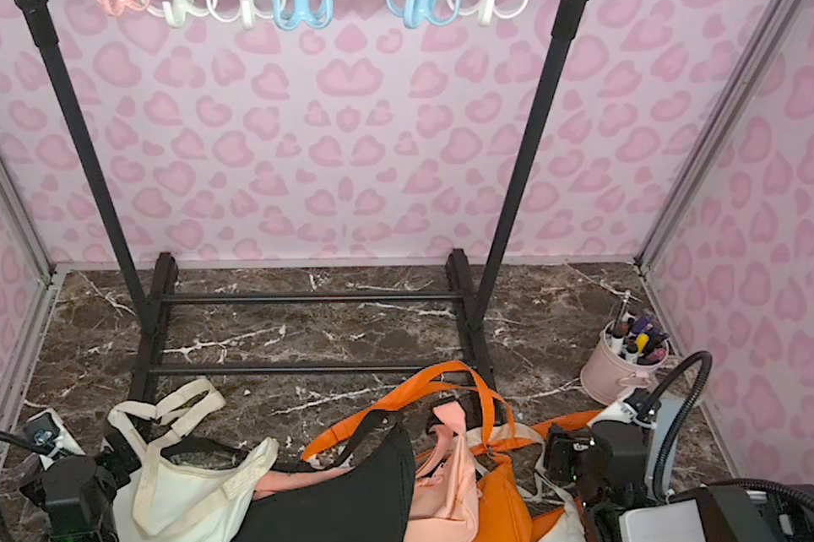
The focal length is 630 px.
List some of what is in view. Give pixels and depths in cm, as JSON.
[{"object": "black sling bag", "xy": [315, 539], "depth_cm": 85.4}, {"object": "cream bag striped strap", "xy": [167, 512], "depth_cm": 89.8}, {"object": "pink shoulder bag", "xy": [445, 510], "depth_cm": 82.0}, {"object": "pink pen cup", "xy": [629, 353], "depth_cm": 93.0}, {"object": "black garment rack", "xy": [155, 273], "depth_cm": 120.1}]
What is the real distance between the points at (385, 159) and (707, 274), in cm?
59.7
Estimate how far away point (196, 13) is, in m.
0.676
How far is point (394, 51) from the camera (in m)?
0.954
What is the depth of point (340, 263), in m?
1.242
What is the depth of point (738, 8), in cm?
89.9
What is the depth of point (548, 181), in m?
1.129
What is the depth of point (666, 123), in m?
1.041
